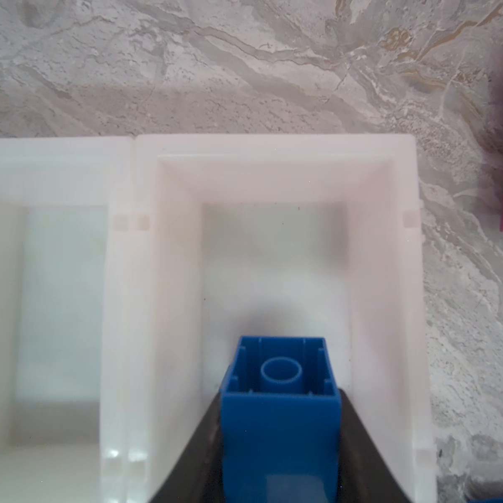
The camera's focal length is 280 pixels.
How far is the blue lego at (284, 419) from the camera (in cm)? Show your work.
True size ~ 3.1 cm
Edges: (220, 419), (340, 419)
Size in the image = 340 - 220 = 120 px
Depth = focal length * true size / size in the image = 280 * 3.1 / 120 = 7.2 cm
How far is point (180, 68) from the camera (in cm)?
20.6
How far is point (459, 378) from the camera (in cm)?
19.0
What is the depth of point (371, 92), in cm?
20.7
